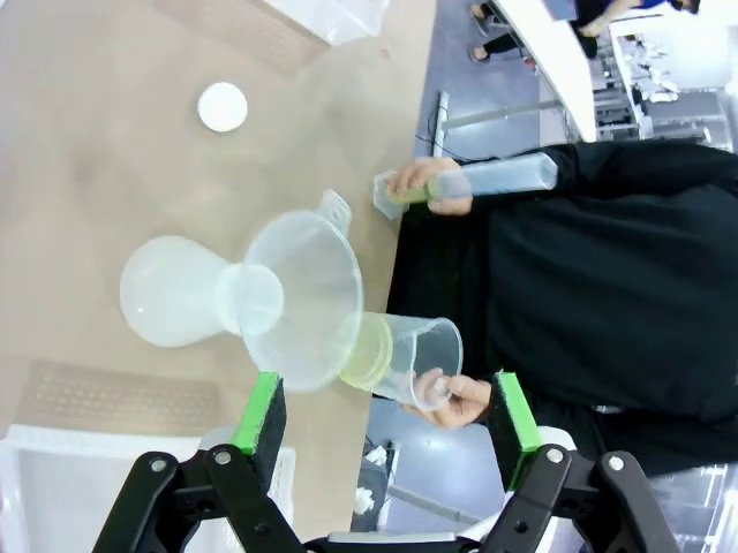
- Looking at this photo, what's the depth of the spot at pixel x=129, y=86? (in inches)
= 12.9
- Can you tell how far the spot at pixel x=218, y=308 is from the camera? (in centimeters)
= 25.5
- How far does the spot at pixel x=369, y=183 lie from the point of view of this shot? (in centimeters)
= 57.2
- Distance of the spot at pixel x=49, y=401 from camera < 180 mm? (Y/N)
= N
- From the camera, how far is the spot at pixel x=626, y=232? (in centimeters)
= 47.0
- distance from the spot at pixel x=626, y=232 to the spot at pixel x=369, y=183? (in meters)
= 0.358
